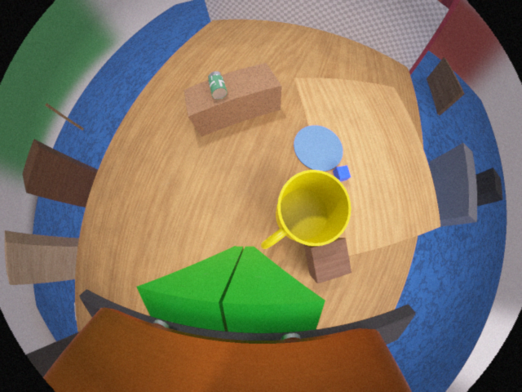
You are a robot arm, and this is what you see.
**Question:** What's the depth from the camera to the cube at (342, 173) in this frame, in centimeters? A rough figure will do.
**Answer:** About 27 centimeters

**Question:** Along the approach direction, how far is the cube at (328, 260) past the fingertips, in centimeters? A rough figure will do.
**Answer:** About 11 centimeters

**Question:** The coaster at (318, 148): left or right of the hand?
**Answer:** Right

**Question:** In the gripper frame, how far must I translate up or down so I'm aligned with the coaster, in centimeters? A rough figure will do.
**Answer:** 8 centimeters up

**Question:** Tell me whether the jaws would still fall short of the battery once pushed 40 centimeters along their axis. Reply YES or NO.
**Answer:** NO

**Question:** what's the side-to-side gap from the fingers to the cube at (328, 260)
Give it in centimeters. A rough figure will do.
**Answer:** 10 centimeters right

